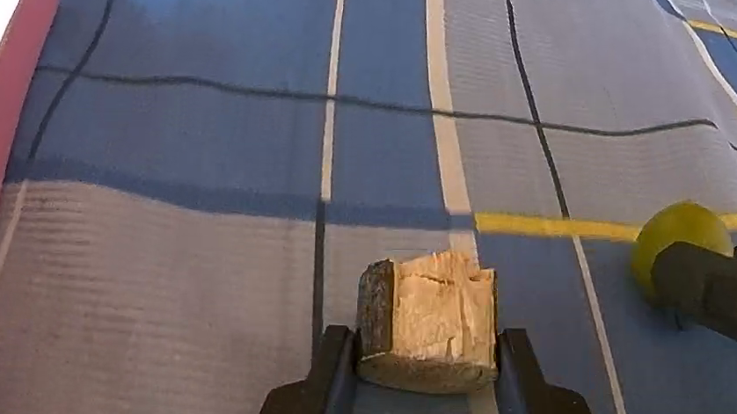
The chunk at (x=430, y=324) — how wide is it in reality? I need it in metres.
0.030 m
